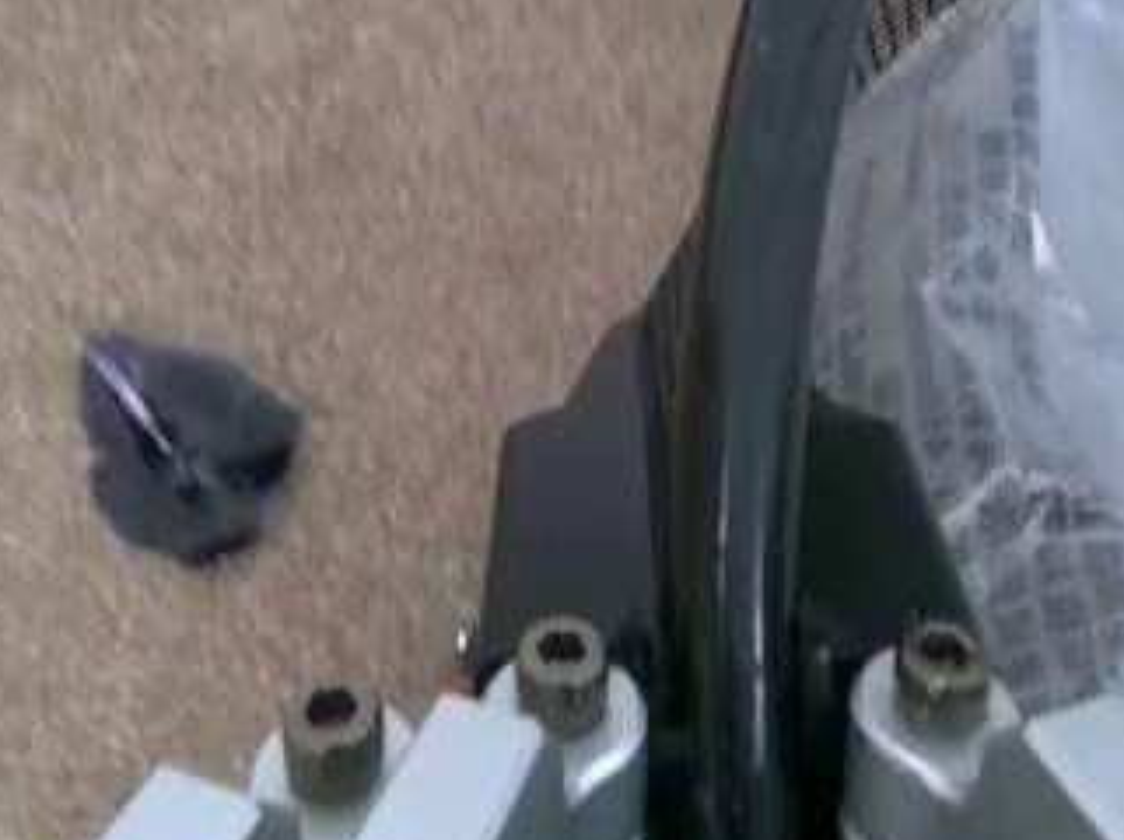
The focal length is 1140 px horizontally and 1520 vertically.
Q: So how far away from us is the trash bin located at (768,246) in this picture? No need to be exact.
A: 10 centimeters
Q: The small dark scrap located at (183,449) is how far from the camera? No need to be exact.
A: 33 centimeters
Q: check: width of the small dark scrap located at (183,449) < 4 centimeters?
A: No
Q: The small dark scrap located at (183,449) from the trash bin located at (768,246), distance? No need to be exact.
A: 26 centimeters
